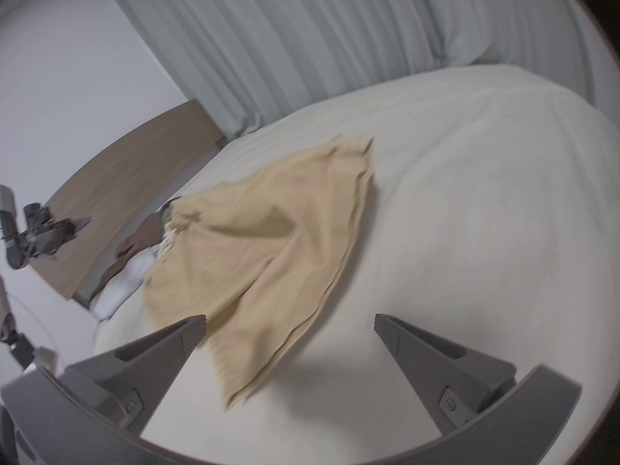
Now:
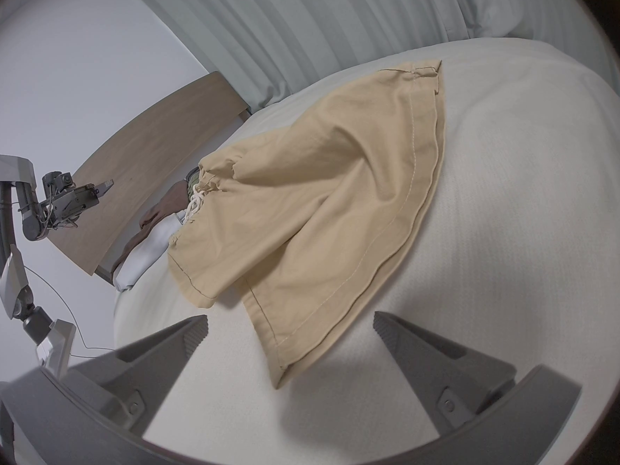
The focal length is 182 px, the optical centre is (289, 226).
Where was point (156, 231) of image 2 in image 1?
[132, 264]
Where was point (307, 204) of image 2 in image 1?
[257, 263]
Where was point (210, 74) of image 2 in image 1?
[188, 102]
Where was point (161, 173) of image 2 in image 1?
[136, 201]
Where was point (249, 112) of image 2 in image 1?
[225, 141]
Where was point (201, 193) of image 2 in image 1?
[173, 231]
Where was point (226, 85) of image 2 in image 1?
[203, 114]
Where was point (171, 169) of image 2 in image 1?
[146, 197]
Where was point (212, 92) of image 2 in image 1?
[188, 121]
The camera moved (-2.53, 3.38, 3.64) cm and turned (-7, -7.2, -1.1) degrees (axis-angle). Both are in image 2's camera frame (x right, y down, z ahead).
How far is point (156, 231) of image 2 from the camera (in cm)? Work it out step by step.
Match in image 1: (132, 264)
Lens distortion: too large to triangulate
Depth by eye ≈ 41.7 cm
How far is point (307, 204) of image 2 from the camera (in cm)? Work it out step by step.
Match in image 1: (257, 263)
Lens distortion: small
Without the rotation = (257, 263) rotated by (7, 7.2, 1.1) degrees = (280, 240)
Disparity in y = 240 - 204 = 36 px
Pixels from centre = 240 - 226 = 14 px
Depth = (focal length × move down - pixels from centre × move ahead) / disparity = (182 × 3.38 - 14 × 3.64) / 36 = (615.16 - 50.96) / 36 = 564.2 / 36 = 15.7 cm
